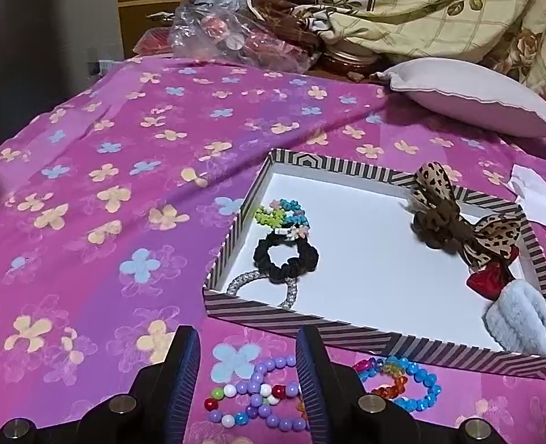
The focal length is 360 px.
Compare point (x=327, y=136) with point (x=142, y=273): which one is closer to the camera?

I'd say point (x=142, y=273).

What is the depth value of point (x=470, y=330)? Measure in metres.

Approximately 0.287m.

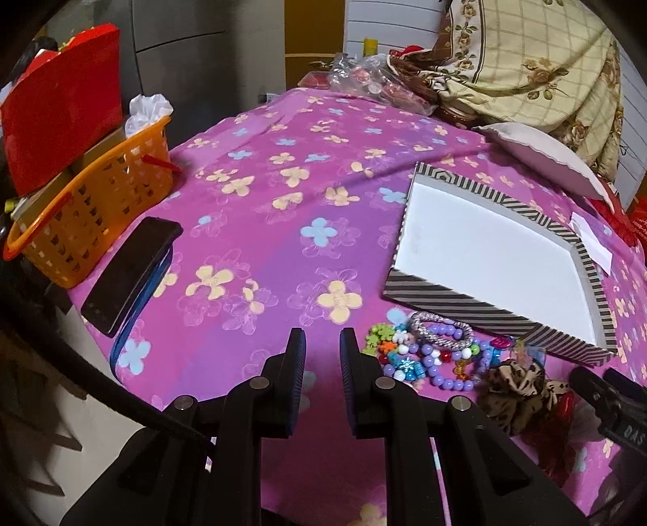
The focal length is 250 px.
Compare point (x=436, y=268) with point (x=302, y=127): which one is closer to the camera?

I'd say point (x=436, y=268).

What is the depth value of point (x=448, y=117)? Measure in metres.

Approximately 0.696m.

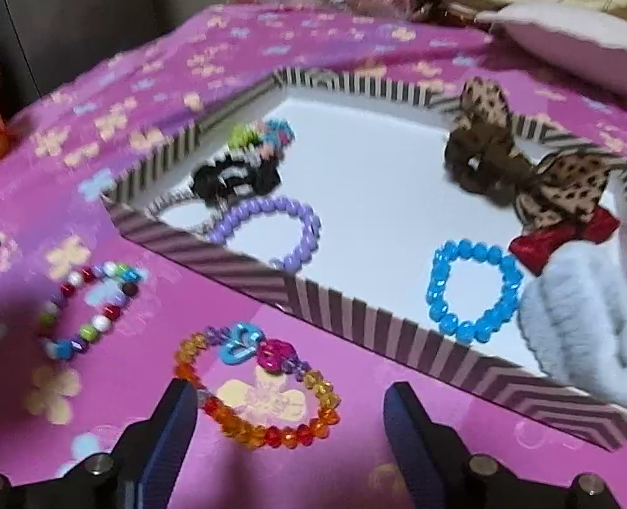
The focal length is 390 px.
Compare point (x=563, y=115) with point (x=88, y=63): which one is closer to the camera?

I'd say point (x=563, y=115).

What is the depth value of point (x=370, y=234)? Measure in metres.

Approximately 0.234m.

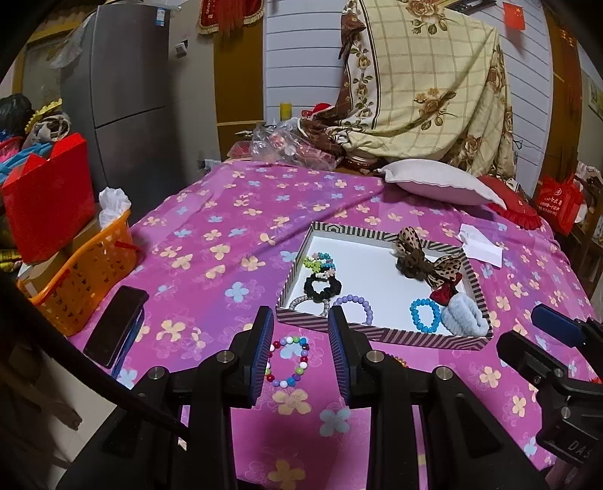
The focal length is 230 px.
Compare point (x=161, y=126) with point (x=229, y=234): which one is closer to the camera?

I'd say point (x=229, y=234).

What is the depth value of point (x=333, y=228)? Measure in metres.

Approximately 0.470m.

